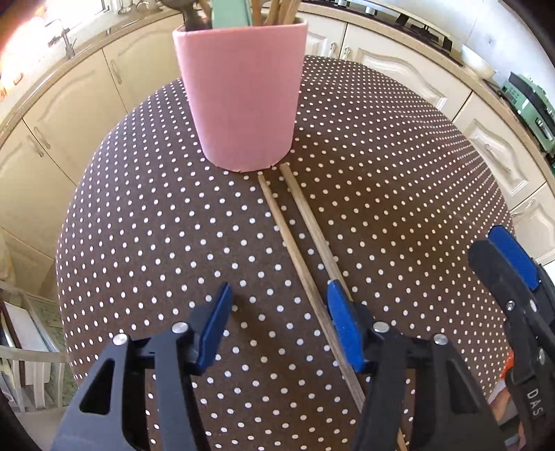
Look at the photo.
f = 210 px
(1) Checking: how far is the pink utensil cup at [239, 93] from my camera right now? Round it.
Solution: 0.10 m
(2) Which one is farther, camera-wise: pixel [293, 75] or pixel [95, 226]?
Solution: Pixel [95, 226]
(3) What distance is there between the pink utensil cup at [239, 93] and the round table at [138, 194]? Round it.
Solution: 0.12 m
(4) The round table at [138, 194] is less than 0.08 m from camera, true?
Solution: Nope
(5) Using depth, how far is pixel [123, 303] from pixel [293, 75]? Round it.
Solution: 0.18 m
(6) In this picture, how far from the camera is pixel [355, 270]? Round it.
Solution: 0.13 m
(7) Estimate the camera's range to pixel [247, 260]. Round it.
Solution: 0.13 m
